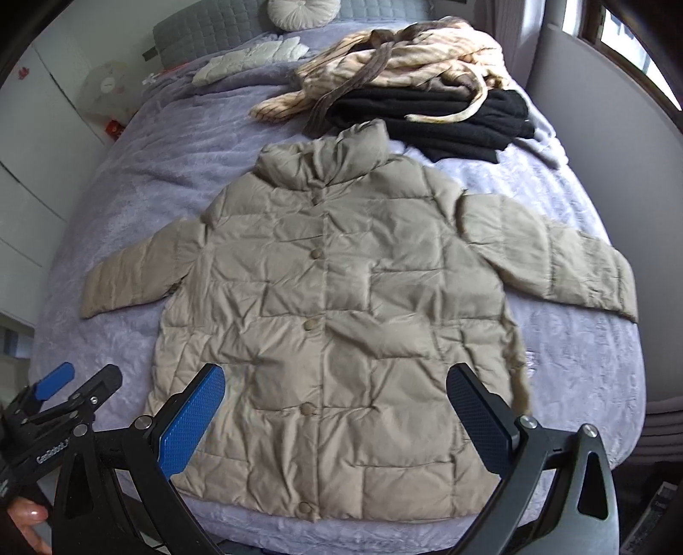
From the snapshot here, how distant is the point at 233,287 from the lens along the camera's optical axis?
0.363 metres

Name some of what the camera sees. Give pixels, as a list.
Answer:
- round cushion (298, 13)
- window (631, 38)

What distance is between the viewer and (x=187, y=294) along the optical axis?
37.9 cm

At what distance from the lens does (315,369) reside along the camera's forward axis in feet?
0.975

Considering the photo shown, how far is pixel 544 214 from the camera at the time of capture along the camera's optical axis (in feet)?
1.148

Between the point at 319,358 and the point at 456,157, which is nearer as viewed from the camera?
the point at 319,358

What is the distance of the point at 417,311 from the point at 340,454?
0.190 meters

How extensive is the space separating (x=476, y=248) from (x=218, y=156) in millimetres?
598

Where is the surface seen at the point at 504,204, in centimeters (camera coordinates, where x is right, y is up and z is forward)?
(27.8, 14.6, 35.0)

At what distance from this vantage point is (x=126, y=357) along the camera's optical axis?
0.372m

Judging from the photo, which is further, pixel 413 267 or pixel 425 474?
pixel 413 267

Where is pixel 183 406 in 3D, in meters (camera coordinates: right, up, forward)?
(-0.056, -0.042, 0.079)

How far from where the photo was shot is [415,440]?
0.769 feet

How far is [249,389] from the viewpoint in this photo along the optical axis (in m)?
0.297

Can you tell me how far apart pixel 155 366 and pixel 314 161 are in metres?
0.415

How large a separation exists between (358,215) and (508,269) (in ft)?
0.767

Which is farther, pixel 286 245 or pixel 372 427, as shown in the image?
pixel 286 245

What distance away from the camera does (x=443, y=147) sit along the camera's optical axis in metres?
0.403
